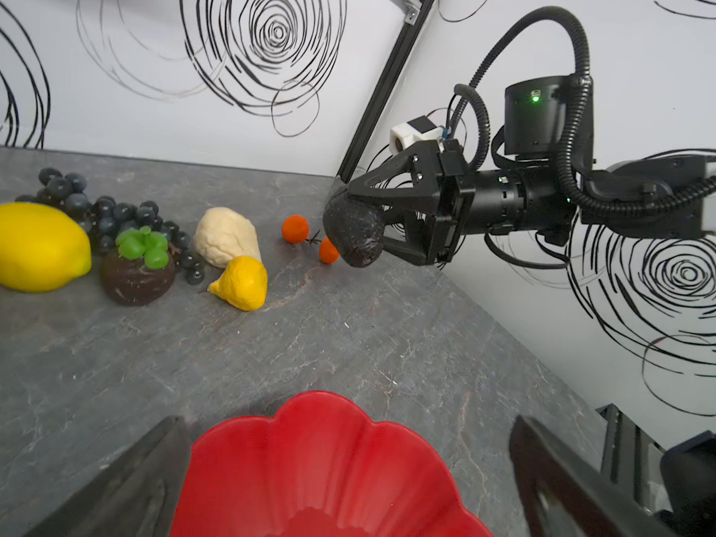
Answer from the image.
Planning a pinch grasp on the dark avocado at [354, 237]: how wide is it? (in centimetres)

roughly 6.0 centimetres

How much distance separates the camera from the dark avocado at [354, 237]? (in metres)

Approximately 0.289 metres.

